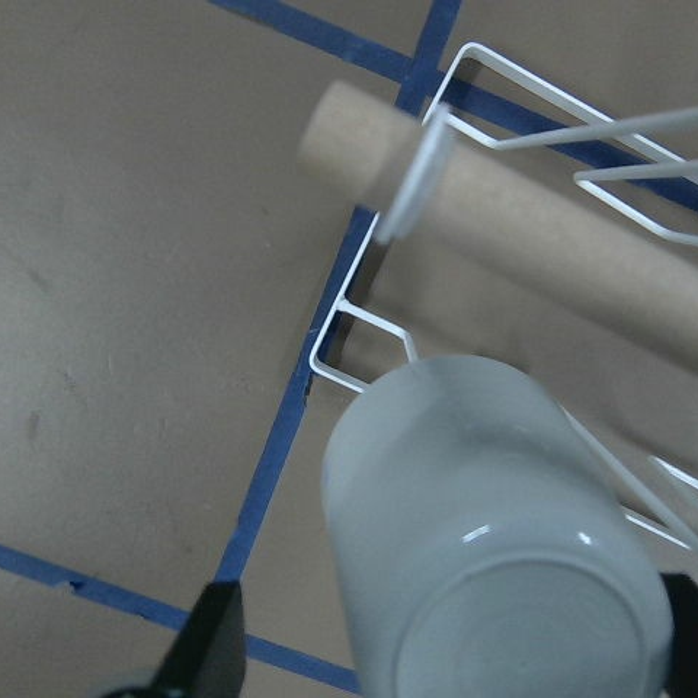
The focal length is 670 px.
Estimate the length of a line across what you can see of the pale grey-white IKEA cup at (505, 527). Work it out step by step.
Real size ≈ 6.4 cm
Opposite edges: (327, 527), (628, 527)
Size in pixels = 628 - 327 = 301 px
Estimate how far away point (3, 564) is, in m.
0.273
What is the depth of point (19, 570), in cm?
27.4
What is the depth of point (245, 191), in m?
0.253
